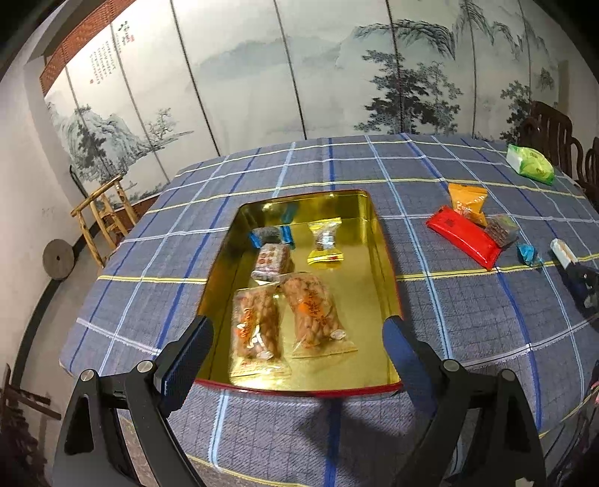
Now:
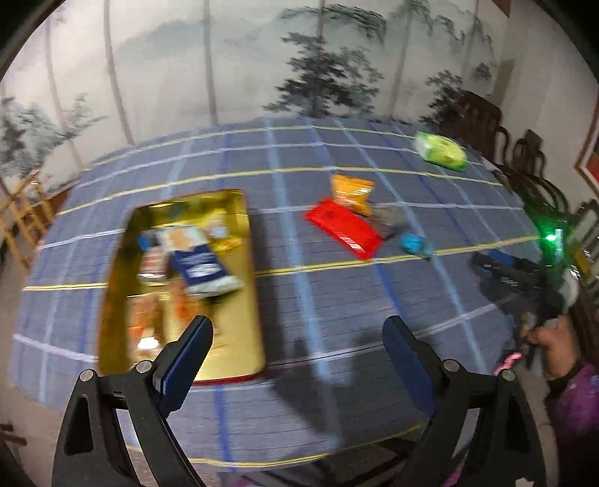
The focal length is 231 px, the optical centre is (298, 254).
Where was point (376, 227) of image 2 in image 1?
[494, 236]
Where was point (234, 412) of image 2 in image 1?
[349, 432]
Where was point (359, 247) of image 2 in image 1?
[481, 256]
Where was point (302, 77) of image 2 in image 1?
[387, 95]
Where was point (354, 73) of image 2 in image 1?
[435, 90]
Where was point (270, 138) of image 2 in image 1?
[373, 151]
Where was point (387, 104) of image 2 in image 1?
[469, 121]
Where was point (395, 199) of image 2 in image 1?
[502, 210]
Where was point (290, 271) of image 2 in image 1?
[418, 277]
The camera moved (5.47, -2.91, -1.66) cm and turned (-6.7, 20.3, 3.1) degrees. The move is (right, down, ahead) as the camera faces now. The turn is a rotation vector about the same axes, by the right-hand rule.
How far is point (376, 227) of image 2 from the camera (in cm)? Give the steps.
Same point in image 1: (494, 236)
Lens distortion: too large to triangulate
Depth by eye ≈ 31.2 cm
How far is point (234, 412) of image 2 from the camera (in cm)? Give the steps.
Same point in image 1: (349, 432)
Lens distortion: too large to triangulate
Depth by eye ≈ 18.0 cm
